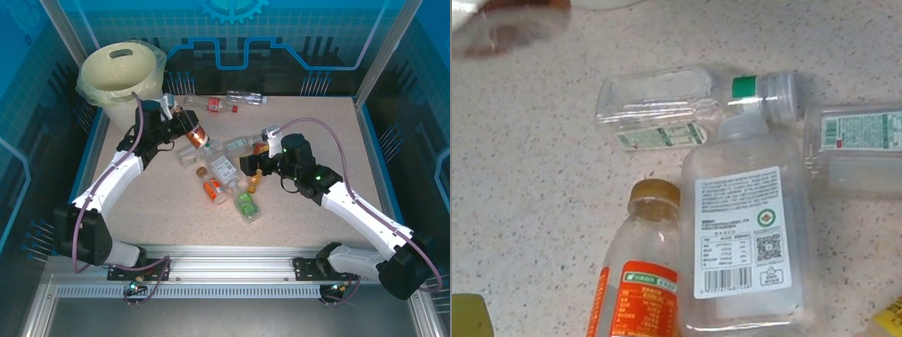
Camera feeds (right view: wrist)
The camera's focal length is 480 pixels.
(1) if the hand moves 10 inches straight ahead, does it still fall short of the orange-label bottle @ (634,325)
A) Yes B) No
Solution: B)
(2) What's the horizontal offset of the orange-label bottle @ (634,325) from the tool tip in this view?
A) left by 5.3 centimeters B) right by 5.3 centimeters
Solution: A)
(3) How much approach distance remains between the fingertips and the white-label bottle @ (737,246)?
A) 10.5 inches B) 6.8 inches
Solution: B)
